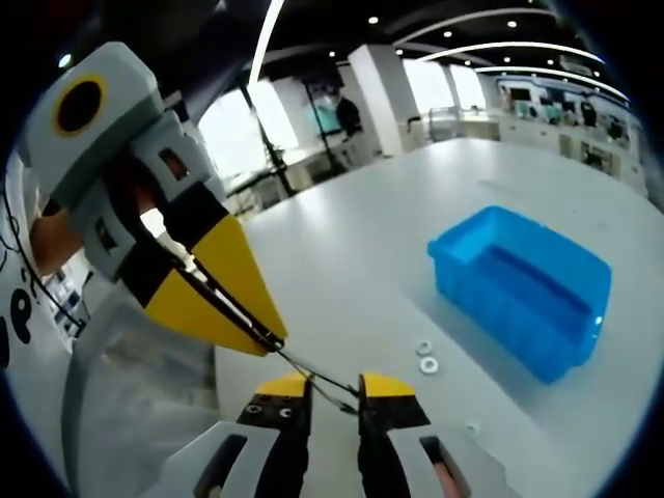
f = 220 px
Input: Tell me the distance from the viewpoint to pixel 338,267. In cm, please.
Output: Roughly 30.0 cm.
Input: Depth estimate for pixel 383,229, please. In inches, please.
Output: Roughly 13.4 in.
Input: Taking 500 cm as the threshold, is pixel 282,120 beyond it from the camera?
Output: No.
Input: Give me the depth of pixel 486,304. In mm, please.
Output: Roughly 143 mm.
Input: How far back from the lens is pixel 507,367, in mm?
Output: Roughly 119 mm.
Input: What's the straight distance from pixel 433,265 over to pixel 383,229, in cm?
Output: Roughly 12.1 cm.
